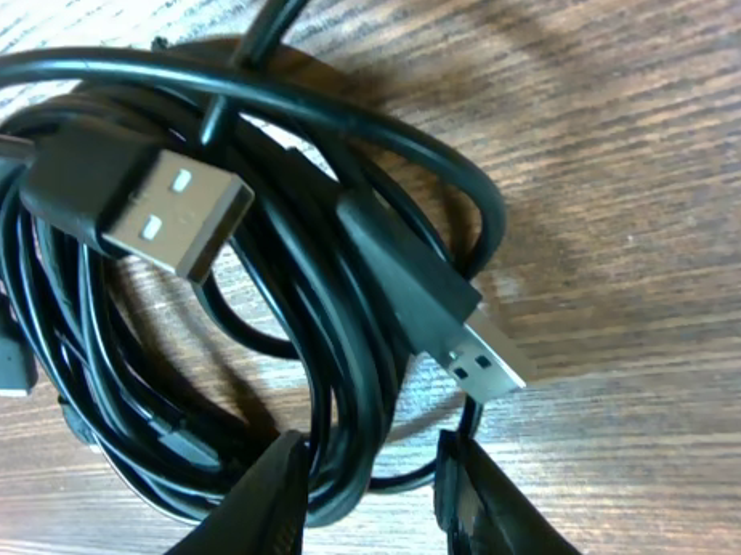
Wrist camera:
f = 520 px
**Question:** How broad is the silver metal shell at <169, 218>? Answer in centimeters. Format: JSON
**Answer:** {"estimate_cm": 1.3}

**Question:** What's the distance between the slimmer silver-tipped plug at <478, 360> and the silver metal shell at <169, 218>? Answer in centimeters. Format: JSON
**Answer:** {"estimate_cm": 4.8}

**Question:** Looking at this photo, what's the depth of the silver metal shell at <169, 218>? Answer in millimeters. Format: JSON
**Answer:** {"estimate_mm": 65}

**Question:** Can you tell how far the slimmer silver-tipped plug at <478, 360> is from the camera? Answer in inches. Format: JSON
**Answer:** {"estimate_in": 3.1}

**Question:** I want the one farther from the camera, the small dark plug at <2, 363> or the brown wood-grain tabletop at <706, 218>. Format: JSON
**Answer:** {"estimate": "small dark plug"}

